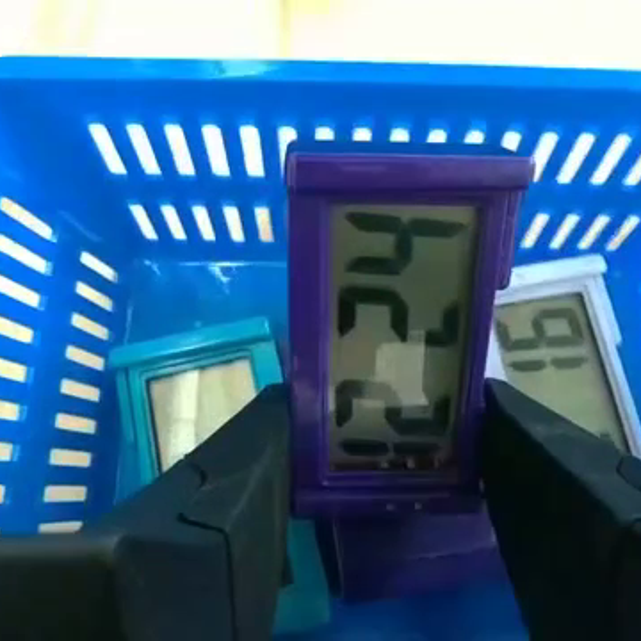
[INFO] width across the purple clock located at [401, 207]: 1.2 inches.
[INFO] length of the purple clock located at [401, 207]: 2.3 inches.
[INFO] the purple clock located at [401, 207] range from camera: 3.2 inches.
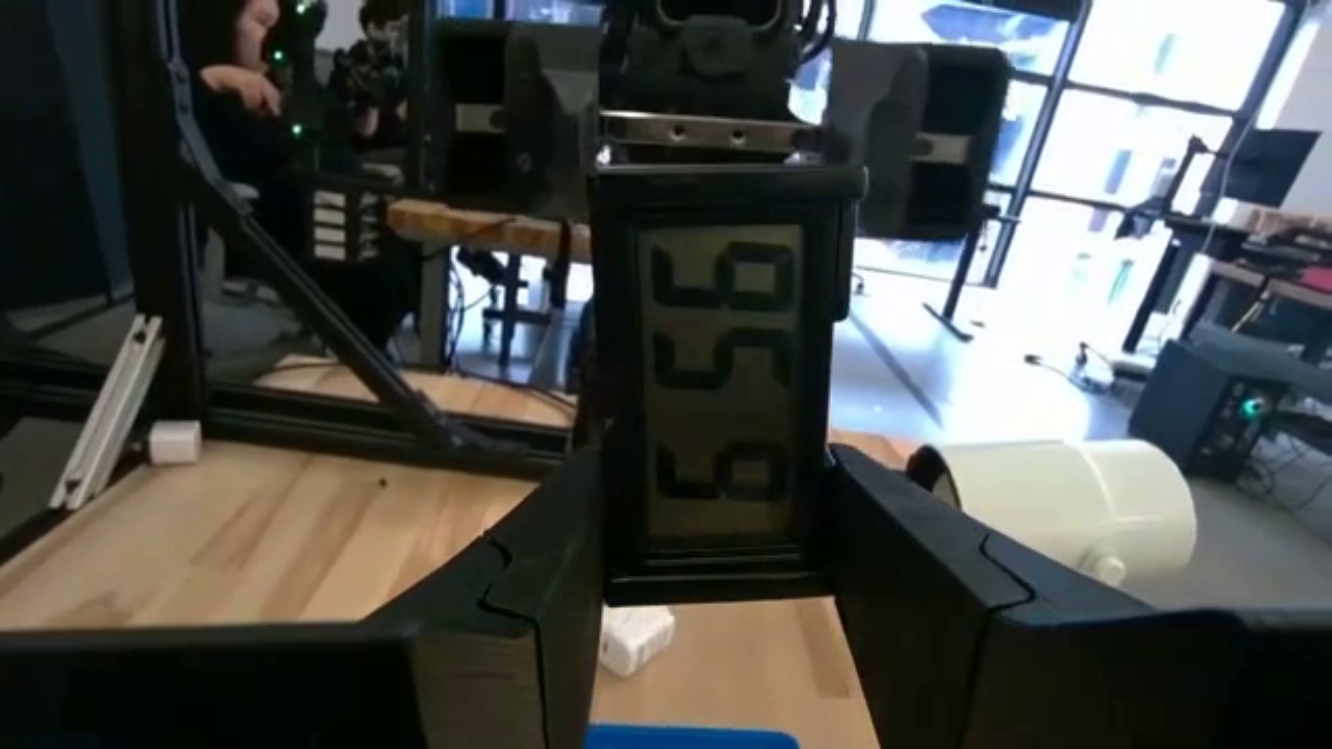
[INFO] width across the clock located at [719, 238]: 1.2 inches.
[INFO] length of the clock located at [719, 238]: 2.2 inches.
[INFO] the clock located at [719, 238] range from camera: 3.4 inches.
